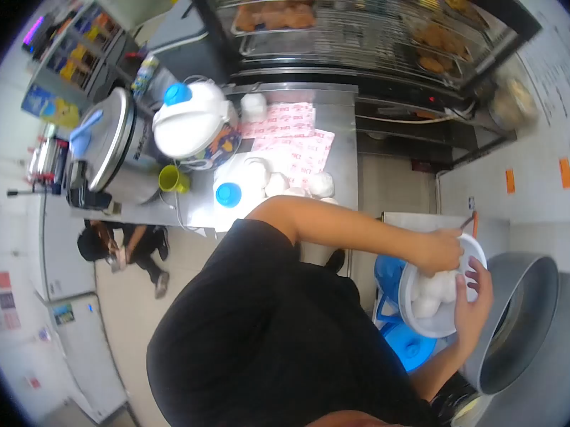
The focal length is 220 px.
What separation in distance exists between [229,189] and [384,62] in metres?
0.731

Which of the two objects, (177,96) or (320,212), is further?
(177,96)

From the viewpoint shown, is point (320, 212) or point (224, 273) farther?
point (320, 212)

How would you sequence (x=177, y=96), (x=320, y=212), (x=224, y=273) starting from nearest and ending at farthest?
(x=224, y=273), (x=320, y=212), (x=177, y=96)

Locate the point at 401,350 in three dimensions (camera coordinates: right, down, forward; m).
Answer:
(0.406, 0.489, 0.580)

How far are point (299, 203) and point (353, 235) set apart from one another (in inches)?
3.74

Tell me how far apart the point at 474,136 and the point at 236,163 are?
1.548 metres

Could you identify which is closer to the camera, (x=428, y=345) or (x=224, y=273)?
(x=224, y=273)

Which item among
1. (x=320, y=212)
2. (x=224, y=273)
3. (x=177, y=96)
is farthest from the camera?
(x=177, y=96)

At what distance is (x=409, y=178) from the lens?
1513 mm

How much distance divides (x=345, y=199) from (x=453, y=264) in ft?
1.417

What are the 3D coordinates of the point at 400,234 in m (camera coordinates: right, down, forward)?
(0.184, 0.034, 0.316)

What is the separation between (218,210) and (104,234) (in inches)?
36.56

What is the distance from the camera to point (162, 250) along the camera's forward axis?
1738mm

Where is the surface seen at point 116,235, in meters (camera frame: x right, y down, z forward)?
(-1.364, 0.165, 1.375)

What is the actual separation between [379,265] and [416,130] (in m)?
1.130

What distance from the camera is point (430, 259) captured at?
0.306 meters

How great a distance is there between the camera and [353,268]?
1428 millimetres

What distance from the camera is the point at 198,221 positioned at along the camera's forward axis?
0.775 metres

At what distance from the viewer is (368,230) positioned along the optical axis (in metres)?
0.317

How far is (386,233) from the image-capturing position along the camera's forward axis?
0.317 meters

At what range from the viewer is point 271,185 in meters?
0.696

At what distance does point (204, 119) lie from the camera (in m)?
0.538
